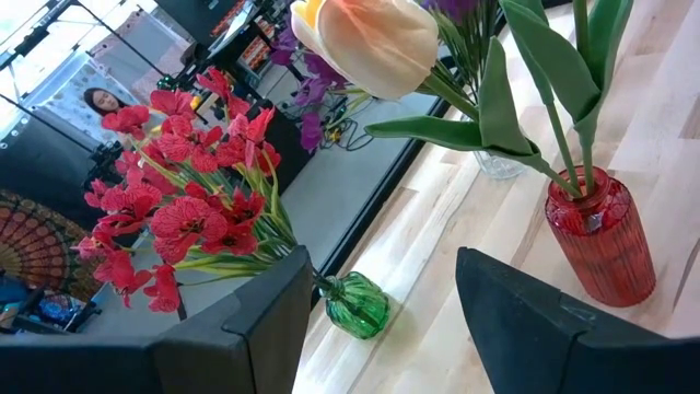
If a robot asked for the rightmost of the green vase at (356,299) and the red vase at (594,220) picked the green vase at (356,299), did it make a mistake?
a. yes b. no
a
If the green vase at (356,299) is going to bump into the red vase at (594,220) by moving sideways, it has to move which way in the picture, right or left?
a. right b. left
a
